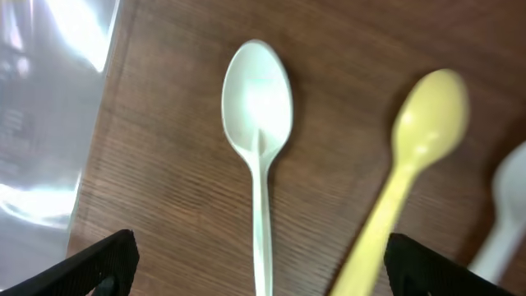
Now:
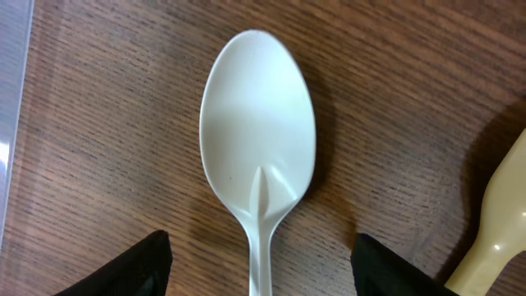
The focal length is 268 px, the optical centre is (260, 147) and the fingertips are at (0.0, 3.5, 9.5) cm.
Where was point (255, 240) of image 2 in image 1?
[257, 171]
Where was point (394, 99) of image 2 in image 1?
[336, 81]
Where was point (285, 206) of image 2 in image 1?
[276, 148]
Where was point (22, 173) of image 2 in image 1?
[96, 141]
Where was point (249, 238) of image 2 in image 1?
[252, 172]
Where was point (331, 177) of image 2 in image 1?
[304, 131]
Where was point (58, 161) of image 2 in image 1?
[122, 131]
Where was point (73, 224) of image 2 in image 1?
[130, 175]
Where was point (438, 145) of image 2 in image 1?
[365, 110]
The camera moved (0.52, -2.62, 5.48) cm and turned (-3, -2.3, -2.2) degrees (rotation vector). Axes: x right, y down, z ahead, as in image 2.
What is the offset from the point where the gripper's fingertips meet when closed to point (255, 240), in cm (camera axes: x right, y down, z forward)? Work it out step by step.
Match in image 1: (257, 171)
Lens distortion: small
Corrected for the turn = (257, 171) rotated by (3, 2.3, 2.2) degrees = (267, 157)
Shift in y = 157 - 240 = -83 px
Pixels from centre = 157 - 147 = 10 px
Depth = (focal length × move down - pixels from centre × move ahead) / shift = (268 × (-2.62) - 10 × 5.48) / (-83) = (-702.16 - 54.8) / (-83) = -756.96 / (-83) = 9.1 cm
Right of the camera = (x - centre x) × depth / focal length = (255 - 260) × 9.1 / 268 = -0.2 cm
Down from the camera = (y - centre y) × depth / focal length = (240 - 147) × 9.1 / 268 = 3.2 cm
From the fingertips = (right, down, depth) - fingertips = (-0.2, 3.2, 9.1) - (0.0, 3.5, 9.5) = (-0.2, -0.3, -0.4) cm
Between the fingers? yes
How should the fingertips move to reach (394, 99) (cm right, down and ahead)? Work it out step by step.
Match in image 1: (336, 81)
Lens distortion: small
Corrected for the turn = (336, 81) rotated by (3, 2.3, 2.2) degrees = (352, 68)
Shift in x = 352 - 394 = -42 px
Pixels from centre = 352 - 260 = 92 px
Depth = (focal length × move right - pixels from centre × move ahead) / shift = (268 × 0.52 - 92 × 5.48) / (-42) = (139.36 - 504.16) / (-42) = -364.8 / (-42) = 8.7 cm
Right of the camera = (x - centre x) × depth / focal length = (394 - 260) × 8.7 / 268 = 4.3 cm
Down from the camera = (y - centre y) × depth / focal length = (99 - 147) × 8.7 / 268 = -1.6 cm
From the fingertips = (right, down, depth) - fingertips = (4.3, -1.6, 8.7) - (0.0, 3.5, 9.5) = (4.3, -5.1, -0.8) cm
Between the fingers? no
